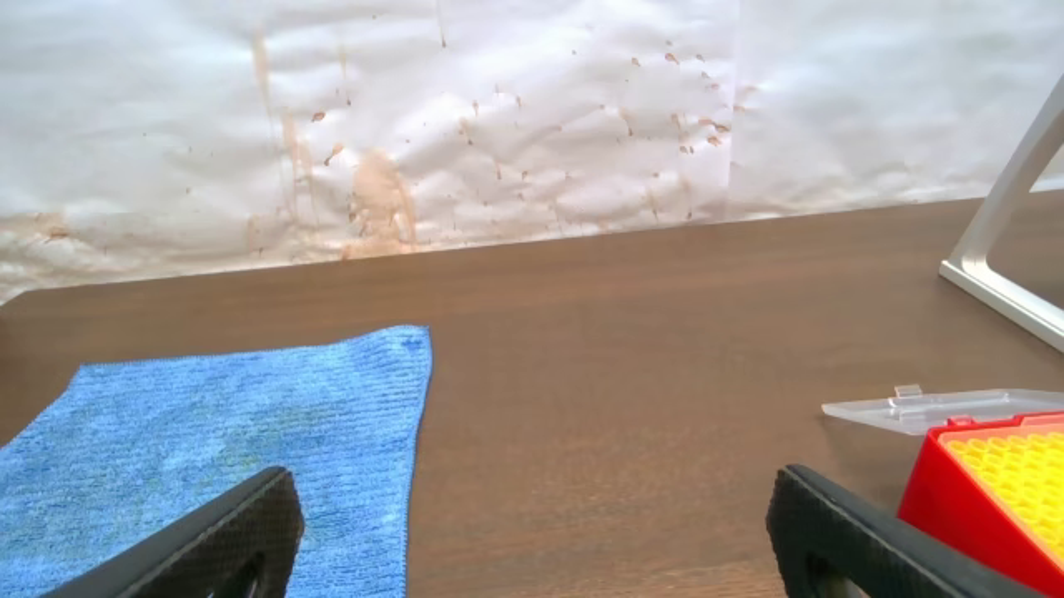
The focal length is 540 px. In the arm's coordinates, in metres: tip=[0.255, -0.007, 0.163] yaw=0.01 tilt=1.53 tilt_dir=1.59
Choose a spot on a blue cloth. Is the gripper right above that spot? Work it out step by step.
Blue cloth: pixel (160, 429)
Going straight down, the gripper lands: below the picture
Gap right in the picture ≈ -0.286 m
Gap up in the picture ≈ 0.206 m
Picture right, in the arm's axes = (cos(yaw), sin(yaw)) = (cos(0.01), sin(0.01)) = (1.000, 0.010)
Picture up, in the arm's axes = (-sin(yaw), cos(yaw)) = (-0.010, 1.000)
Move = gap right × picture right + gap up × picture up = -0.286 × (1.000, 0.010) + 0.206 × (-0.010, 1.000) = (-0.288, 0.203) m
Goal = tip + move = (0.255, -0.007) + (-0.288, 0.203) = (-0.033, 0.196) m
Length of the move = √((-0.288)² + 0.203²) = 0.352 m
Lined up (within 0.02 m)? 0.352 ≥ 0.02, so no
